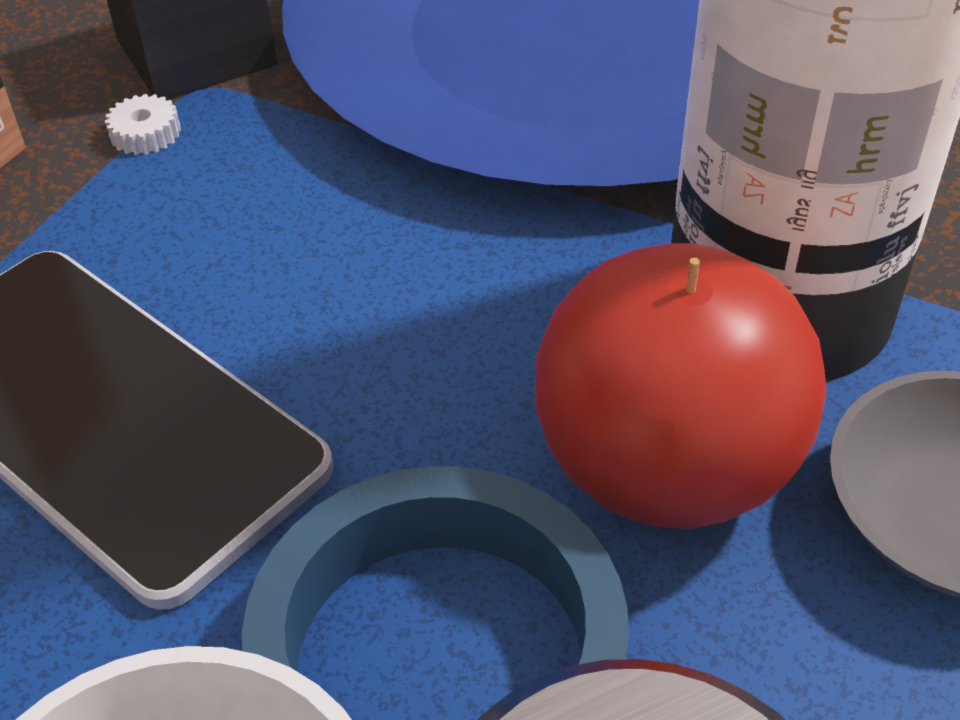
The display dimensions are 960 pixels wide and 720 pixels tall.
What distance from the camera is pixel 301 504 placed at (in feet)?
1.23

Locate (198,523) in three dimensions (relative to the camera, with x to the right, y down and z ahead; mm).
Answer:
(-80, 46, 364)

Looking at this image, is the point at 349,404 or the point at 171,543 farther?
the point at 349,404

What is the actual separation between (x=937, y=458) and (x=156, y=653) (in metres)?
0.25

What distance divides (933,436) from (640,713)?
21.6 cm

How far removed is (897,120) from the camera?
1.086 feet

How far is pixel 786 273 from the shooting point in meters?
0.37

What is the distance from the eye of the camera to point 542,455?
1.274ft

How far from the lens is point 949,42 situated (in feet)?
1.04

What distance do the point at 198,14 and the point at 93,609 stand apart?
0.25 meters

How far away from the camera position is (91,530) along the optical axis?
1.191 feet

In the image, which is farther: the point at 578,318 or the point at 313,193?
the point at 313,193

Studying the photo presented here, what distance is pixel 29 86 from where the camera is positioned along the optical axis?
52.5cm

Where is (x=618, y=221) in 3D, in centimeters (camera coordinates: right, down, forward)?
(5.0, -5.0, 46.0)

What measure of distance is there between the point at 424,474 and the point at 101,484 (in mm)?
97

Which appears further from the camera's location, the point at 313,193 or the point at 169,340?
the point at 313,193

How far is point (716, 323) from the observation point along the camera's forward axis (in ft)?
1.06
